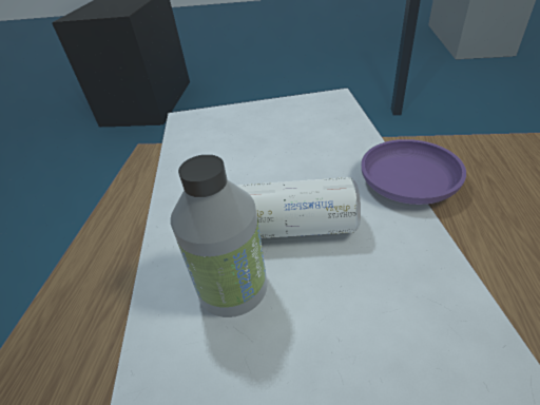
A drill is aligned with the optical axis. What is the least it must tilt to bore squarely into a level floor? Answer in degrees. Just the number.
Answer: 49
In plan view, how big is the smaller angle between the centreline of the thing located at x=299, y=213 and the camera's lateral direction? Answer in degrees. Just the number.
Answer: 0
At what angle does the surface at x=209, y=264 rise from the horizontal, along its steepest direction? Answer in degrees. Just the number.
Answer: 90
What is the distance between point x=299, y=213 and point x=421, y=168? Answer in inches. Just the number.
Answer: 7
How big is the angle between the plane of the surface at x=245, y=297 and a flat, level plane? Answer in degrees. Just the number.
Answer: 90
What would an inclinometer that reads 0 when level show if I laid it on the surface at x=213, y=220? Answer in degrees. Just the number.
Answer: 55
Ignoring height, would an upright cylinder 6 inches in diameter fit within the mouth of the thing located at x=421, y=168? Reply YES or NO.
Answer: NO
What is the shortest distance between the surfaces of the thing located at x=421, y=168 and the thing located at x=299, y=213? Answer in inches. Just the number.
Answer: 1
